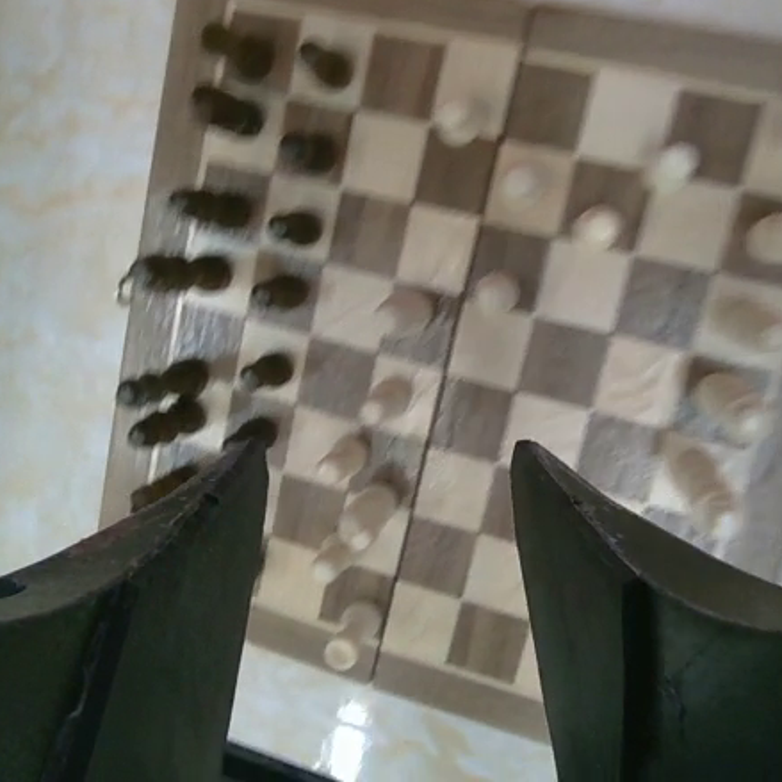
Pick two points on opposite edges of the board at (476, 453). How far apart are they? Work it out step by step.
Real span ~ 28.6 cm
Edge pixels: (427, 702), (566, 8)
Span in the image = sqrt((566 - 427)**2 + (702 - 8)**2) = 708 px
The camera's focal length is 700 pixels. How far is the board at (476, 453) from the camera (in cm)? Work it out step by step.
Distance = focal length * real span / span in the image = 700 * 28.6 / 708 = 28.3 cm
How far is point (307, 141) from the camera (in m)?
0.256
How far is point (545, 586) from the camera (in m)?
0.115
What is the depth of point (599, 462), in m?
0.273
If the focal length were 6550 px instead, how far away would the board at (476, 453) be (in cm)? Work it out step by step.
Distance = focal length * real span / span in the image = 6550 * 28.6 / 708 = 264.6 cm
